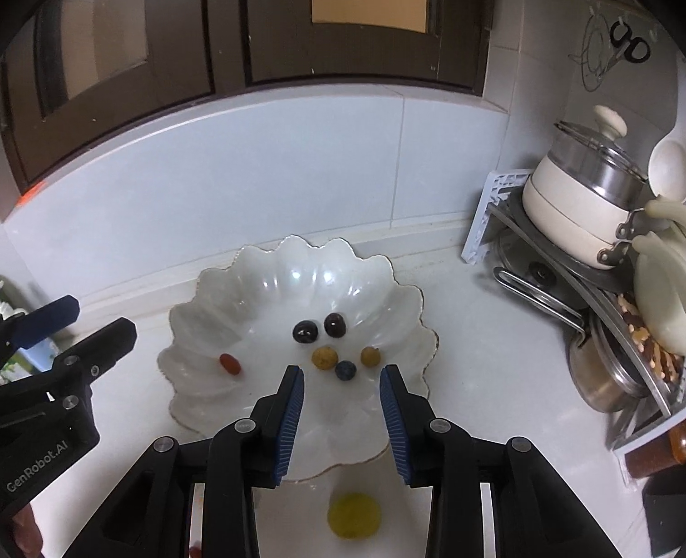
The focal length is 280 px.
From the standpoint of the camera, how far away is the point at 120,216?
26.2cm

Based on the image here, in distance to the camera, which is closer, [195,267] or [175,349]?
[175,349]

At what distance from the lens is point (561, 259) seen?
25.3 centimetres

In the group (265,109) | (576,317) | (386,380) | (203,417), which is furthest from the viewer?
(576,317)

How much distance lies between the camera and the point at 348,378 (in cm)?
28.5

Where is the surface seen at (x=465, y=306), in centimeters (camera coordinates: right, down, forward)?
(17.6, 3.8, 37.5)

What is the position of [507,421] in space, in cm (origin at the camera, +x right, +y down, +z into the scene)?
(19.2, 16.1, 25.3)

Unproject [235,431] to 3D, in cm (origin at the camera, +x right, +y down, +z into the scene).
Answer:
(-3.2, 4.4, 6.9)

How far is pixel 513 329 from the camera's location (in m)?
0.34

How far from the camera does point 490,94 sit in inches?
13.19

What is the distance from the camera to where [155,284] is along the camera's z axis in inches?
13.38

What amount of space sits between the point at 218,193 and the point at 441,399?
1.151 feet

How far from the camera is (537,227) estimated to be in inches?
11.38

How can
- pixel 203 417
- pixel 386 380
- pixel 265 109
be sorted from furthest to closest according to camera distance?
pixel 265 109 > pixel 203 417 > pixel 386 380

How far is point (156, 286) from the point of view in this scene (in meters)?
0.34

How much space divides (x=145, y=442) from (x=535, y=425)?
1.535 feet

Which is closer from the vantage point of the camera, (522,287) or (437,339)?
(437,339)

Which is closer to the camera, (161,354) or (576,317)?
(161,354)

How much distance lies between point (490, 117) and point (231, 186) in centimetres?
36.8

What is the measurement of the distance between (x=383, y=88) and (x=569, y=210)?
26.7 cm

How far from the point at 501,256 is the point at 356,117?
277 mm

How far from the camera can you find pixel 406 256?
1.471ft

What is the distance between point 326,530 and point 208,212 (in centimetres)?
37.2
